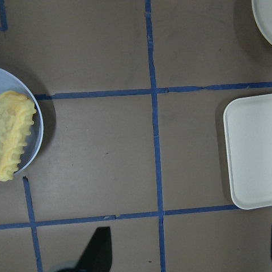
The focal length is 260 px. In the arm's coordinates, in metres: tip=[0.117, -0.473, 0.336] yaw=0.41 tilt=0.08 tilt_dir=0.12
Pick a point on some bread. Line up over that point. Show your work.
Bread: pixel (7, 136)
Where the gripper would land: (163, 146)
Offset right in the picture ≈ -0.253 m
Offset up in the picture ≈ 0.032 m
Picture right, in the arm's axes = (cos(yaw), sin(yaw)) = (cos(0.41), sin(0.41)) = (0.917, 0.399)
Picture up, in the arm's axes = (-sin(yaw), cos(yaw)) = (-0.399, 0.917)
Move = offset right · picture right + offset up · picture up = -0.253 · (0.917, 0.399) + 0.032 · (-0.399, 0.917) = (-0.245, -0.072) m
Goal = tip + move = (0.117, -0.473) + (-0.245, -0.072) = (-0.128, -0.545) m
Distance to move = √((-0.245)² + (-0.072)²) = 0.255 m
Lined up before moving (within 0.02 m)? 0.255 ≥ 0.02, so no
